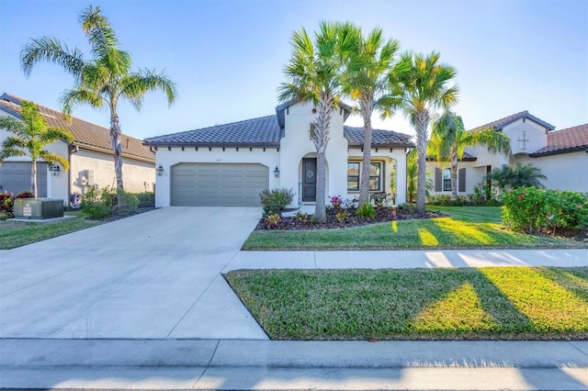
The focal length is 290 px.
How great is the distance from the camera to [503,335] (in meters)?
3.15

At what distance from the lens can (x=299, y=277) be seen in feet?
16.0

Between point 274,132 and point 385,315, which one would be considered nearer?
point 385,315

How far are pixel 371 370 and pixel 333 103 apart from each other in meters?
9.17

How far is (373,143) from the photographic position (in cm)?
1459

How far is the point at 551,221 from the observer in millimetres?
8133

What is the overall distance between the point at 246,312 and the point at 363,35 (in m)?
10.4

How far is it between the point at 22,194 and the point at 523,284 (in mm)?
17389

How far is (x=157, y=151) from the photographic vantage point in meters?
14.7

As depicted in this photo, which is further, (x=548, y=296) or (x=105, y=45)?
(x=105, y=45)

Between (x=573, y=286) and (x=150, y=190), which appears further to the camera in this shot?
(x=150, y=190)

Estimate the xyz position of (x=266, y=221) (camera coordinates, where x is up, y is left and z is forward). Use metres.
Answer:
(-0.91, 0.94, 9.96)

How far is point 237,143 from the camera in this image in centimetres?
1435

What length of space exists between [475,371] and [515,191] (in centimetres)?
798

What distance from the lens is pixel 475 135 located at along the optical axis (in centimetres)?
1680

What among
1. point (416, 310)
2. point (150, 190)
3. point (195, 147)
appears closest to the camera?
point (416, 310)

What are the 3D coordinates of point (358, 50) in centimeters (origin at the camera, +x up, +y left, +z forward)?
(499, -222, 987)

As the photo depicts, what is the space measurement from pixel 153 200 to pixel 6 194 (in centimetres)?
588

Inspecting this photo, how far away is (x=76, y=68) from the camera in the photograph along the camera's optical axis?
11.5 metres

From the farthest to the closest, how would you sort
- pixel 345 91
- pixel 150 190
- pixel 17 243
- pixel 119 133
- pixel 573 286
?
pixel 150 190
pixel 119 133
pixel 345 91
pixel 17 243
pixel 573 286

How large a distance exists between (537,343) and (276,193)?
954cm

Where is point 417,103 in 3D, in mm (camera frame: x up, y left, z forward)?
(3687, -4934, 11500)

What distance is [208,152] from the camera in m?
14.7
